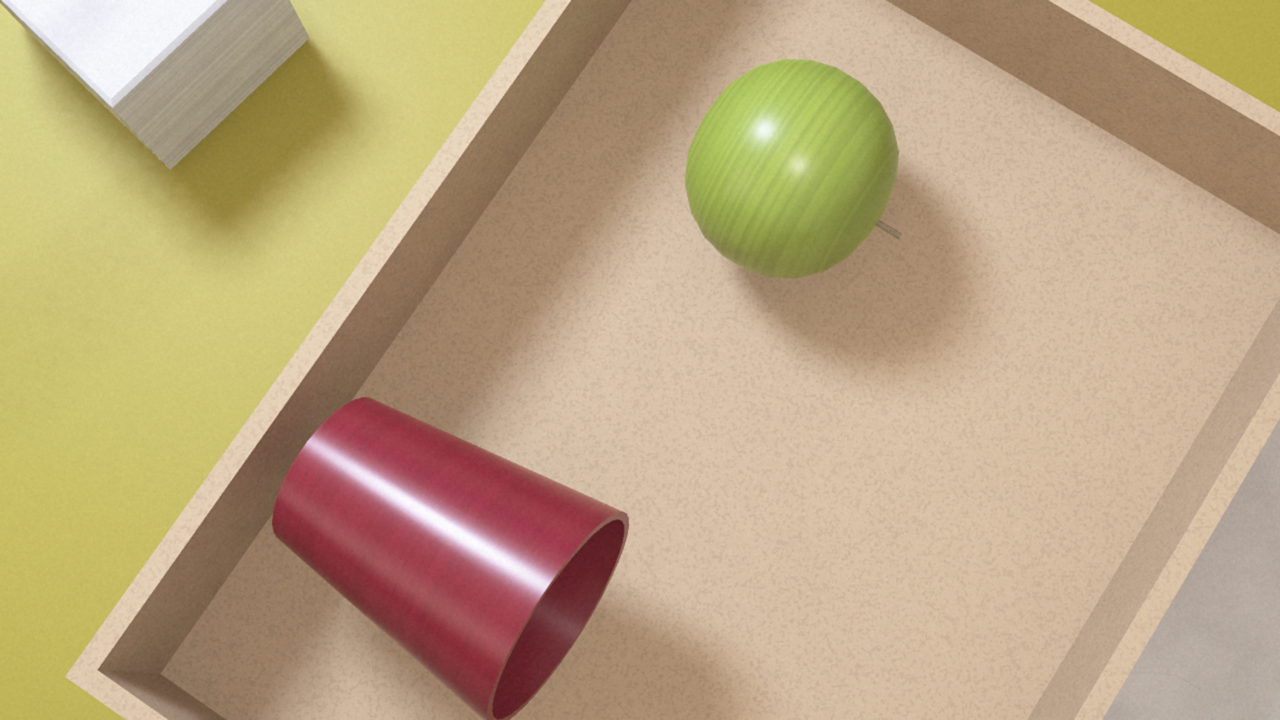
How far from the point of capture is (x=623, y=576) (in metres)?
0.639

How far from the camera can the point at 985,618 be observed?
2.079 ft

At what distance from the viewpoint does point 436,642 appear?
0.543 metres

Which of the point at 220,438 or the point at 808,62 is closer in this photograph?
the point at 808,62

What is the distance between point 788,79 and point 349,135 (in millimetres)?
192

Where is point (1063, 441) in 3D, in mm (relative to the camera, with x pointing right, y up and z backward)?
(165, -32, -647)

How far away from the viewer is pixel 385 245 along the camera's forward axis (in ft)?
1.945

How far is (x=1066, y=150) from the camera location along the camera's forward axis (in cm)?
67.1

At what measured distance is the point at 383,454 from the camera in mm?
560

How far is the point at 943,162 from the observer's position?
67.1 cm

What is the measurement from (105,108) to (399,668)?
0.858 feet

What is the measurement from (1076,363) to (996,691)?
0.132 m

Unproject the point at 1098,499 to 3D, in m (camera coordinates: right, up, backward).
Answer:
(0.177, -0.054, -0.642)

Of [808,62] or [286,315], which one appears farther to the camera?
[286,315]

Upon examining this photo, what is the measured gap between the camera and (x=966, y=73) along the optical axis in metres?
0.678

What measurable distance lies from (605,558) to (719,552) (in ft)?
0.195

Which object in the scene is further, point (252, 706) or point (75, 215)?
point (75, 215)

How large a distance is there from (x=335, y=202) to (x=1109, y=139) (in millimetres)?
315

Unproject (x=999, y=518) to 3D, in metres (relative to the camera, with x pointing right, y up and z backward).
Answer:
(0.139, -0.061, -0.641)

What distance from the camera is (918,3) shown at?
2.200ft

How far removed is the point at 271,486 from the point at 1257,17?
441 mm
